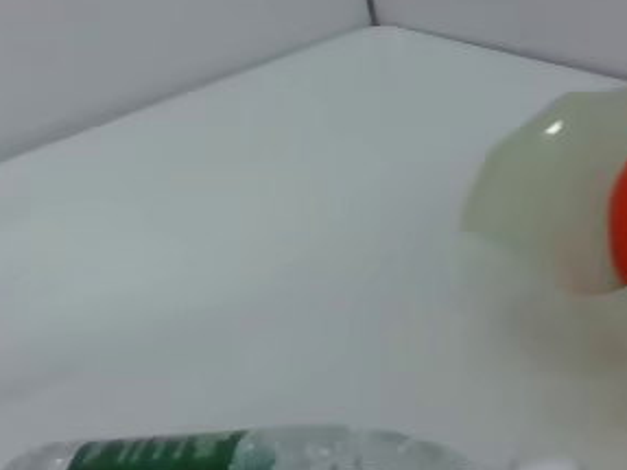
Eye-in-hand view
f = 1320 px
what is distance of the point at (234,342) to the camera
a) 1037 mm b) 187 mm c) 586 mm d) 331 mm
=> c
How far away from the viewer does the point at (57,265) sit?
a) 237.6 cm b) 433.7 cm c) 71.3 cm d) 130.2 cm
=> c
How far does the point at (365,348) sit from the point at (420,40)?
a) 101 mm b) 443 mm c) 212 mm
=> b
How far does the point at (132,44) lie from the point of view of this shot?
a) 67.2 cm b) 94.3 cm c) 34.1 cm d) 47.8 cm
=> b
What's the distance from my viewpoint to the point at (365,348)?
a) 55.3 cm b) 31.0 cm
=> a
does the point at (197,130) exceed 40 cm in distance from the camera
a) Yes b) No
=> a
